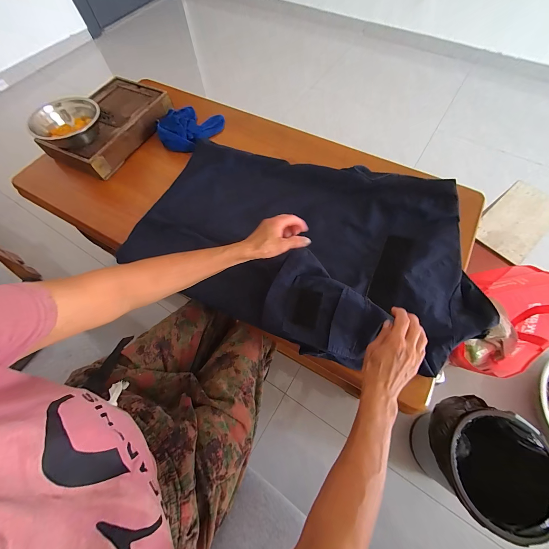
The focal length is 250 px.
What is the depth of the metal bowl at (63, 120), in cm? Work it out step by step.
Edge pixels: (27, 121), (98, 121)
Actual size ~ 19.0 cm
Size in pixels = 98 - 27 = 71 px
Distance from the camera = focal length * actual size / size in pixels = 250 * 19.0 / 71 = 66.9 cm
